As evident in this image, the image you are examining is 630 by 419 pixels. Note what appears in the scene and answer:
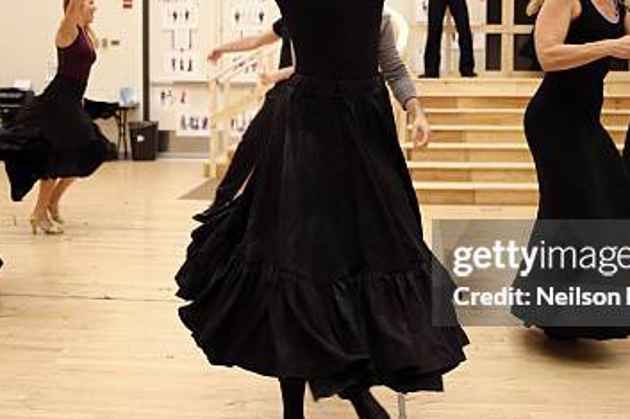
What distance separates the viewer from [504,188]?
23.0 ft

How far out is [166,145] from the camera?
447 inches

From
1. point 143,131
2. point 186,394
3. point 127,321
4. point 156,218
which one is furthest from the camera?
point 143,131

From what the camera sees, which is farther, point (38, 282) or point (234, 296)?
point (38, 282)

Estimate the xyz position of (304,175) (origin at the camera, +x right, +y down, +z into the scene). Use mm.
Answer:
(-25, -80, 2047)

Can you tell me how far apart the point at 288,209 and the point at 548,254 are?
1.43 metres

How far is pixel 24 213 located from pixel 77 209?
39 cm

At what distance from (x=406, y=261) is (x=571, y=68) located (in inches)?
48.0

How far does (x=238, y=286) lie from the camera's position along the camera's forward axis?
2.09 m

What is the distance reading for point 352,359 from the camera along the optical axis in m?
1.93

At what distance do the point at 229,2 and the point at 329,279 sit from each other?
9.47 meters

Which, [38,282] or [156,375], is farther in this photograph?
[38,282]

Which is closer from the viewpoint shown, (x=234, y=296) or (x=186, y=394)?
(x=234, y=296)

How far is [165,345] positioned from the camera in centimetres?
340

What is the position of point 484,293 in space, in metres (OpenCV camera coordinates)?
(0.83, 0.41, 4.28)

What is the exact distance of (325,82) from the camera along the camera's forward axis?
2086mm

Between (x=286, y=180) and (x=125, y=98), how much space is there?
9.41 m

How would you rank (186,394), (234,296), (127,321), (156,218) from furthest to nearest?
(156,218)
(127,321)
(186,394)
(234,296)

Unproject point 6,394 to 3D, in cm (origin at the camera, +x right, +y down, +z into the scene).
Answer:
(-98, 59, 284)

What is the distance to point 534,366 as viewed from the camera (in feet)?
10.1

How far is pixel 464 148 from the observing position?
763 cm

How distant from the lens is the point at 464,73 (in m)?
9.22

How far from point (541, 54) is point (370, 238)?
1.22 meters
